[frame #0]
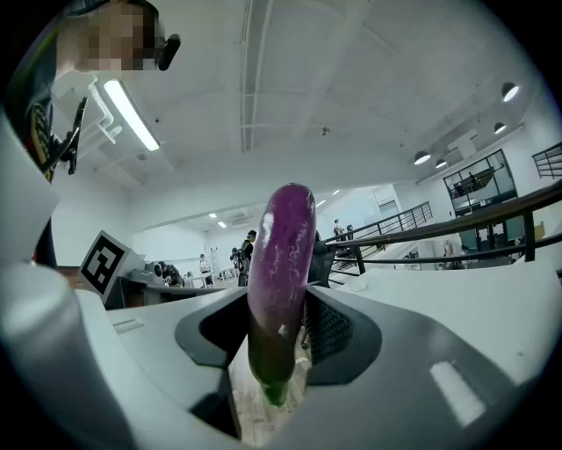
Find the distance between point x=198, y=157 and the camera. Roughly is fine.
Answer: 2.6 meters.
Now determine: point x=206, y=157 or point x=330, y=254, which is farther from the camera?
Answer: Point x=206, y=157.
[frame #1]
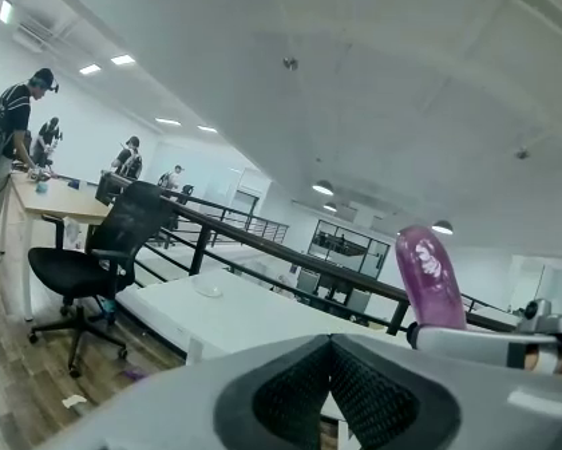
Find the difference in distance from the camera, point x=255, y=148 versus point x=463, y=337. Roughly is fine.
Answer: 4.3 meters.
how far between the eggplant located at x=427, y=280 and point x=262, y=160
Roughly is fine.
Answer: 5.1 meters.
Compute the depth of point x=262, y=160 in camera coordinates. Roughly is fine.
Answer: 5.0 meters.
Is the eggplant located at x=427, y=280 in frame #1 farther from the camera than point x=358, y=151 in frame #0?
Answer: No.
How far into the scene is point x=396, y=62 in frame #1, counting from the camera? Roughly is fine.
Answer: 1.9 meters.
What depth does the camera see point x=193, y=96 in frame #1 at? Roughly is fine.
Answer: 2.5 meters.
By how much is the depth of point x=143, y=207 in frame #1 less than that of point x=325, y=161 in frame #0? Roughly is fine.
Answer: 1.7 meters.
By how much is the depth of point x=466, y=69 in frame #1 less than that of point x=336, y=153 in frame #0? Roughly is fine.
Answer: 1.9 meters.
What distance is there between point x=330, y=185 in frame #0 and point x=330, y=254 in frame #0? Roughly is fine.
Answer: 2.2 meters.
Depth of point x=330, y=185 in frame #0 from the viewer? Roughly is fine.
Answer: 3.2 meters.
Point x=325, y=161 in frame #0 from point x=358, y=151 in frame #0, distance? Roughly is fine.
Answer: 1.4 meters.
